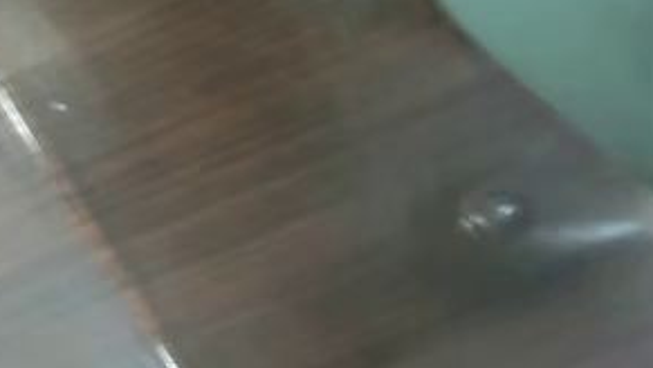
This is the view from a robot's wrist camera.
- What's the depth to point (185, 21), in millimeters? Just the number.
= 141
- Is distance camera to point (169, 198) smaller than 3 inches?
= No.
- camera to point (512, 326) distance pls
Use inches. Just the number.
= 7.1
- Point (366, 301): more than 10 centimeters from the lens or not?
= Yes.
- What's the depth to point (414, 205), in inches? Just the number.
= 6.5
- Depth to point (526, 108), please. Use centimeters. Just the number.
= 16.3
